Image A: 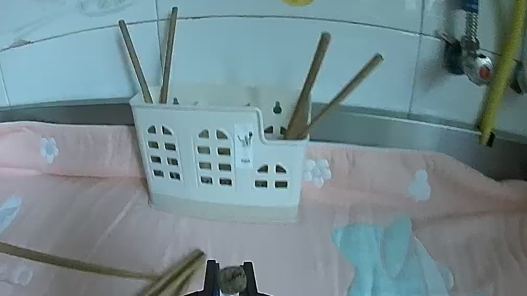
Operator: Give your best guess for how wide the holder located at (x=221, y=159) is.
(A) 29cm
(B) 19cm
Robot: B
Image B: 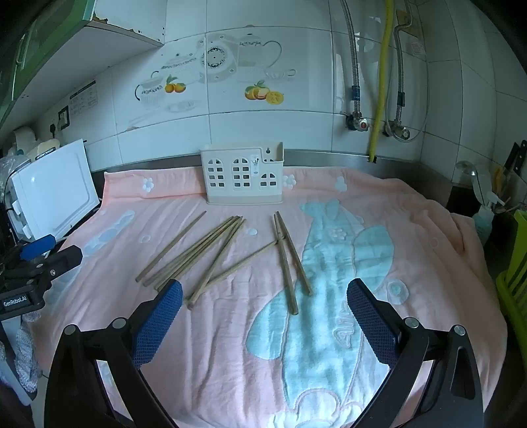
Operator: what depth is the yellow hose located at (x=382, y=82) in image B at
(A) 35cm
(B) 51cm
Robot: A
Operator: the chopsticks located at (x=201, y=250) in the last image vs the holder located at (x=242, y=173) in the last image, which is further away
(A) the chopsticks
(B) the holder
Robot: B
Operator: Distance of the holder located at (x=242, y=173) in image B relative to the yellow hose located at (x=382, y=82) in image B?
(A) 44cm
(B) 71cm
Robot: A
